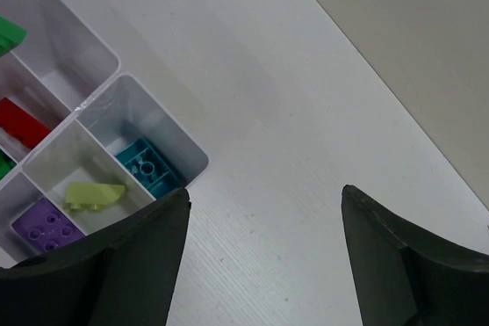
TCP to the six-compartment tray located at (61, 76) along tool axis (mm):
208
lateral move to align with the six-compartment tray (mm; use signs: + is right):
-218
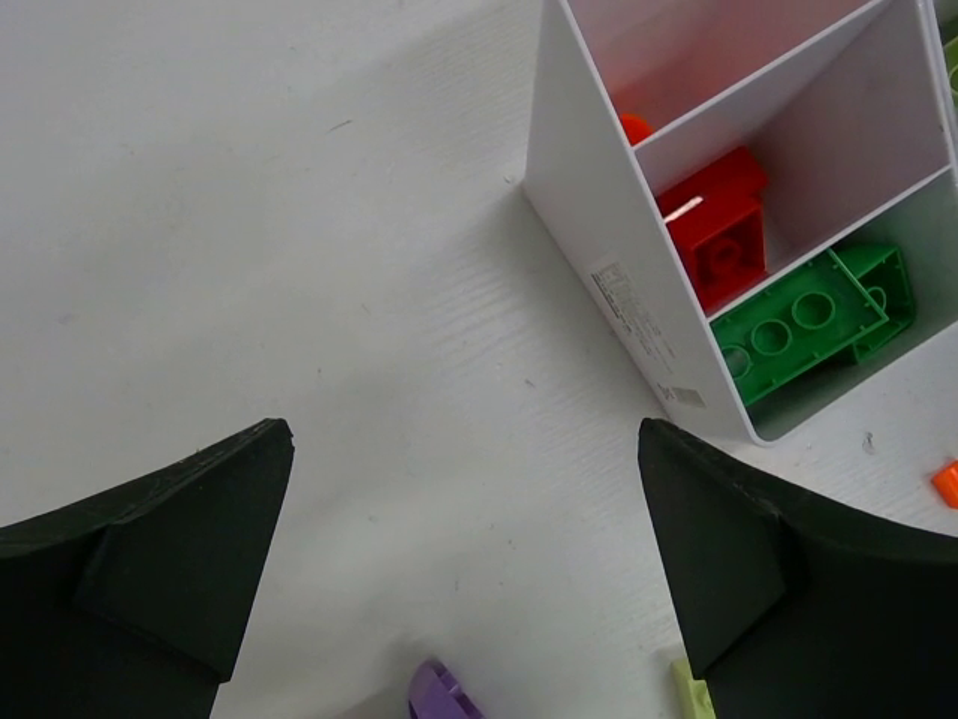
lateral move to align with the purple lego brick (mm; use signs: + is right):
-11
